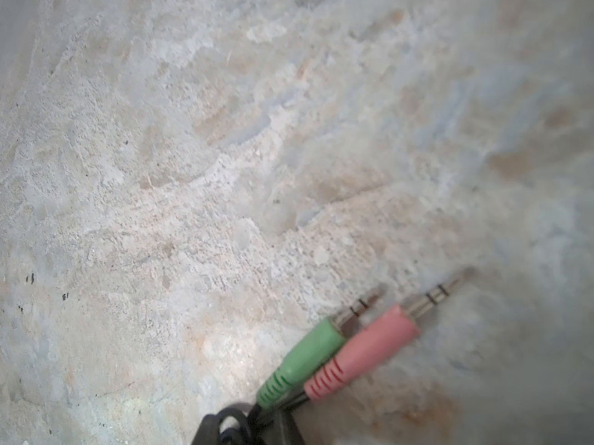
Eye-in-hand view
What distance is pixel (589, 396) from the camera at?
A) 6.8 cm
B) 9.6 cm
A) 6.8 cm

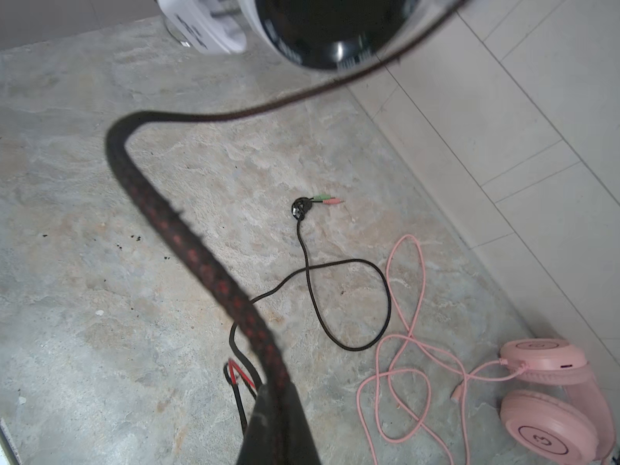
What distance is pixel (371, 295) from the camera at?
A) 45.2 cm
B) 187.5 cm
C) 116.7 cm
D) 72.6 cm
A) 45.2 cm

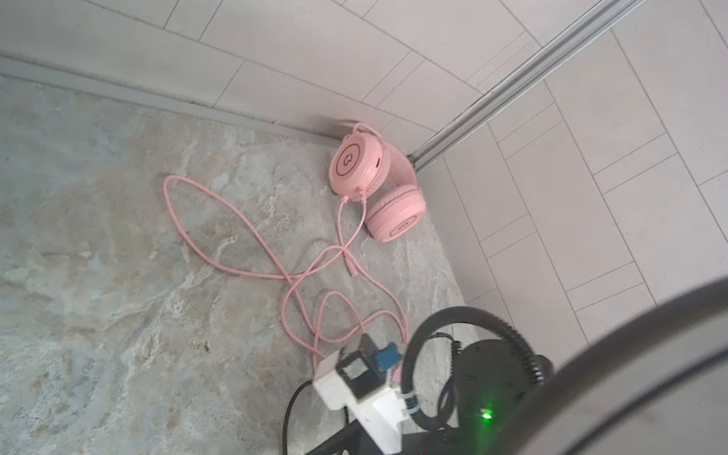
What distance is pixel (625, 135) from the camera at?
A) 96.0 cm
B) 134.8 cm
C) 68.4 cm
C) 68.4 cm

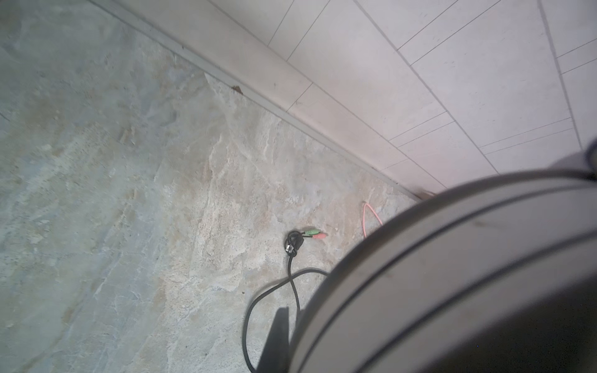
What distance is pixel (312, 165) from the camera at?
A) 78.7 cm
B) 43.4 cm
B) 43.4 cm

